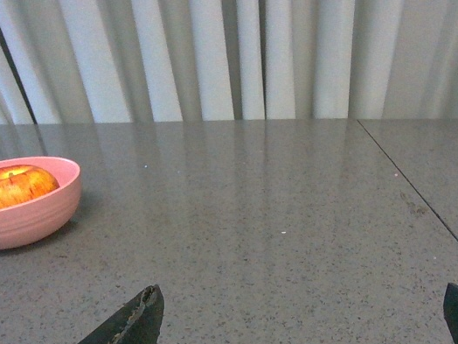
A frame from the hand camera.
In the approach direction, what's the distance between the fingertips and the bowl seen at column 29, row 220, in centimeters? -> around 17.5 cm
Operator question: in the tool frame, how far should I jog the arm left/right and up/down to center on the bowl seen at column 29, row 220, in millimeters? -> left 209 mm; down 81 mm
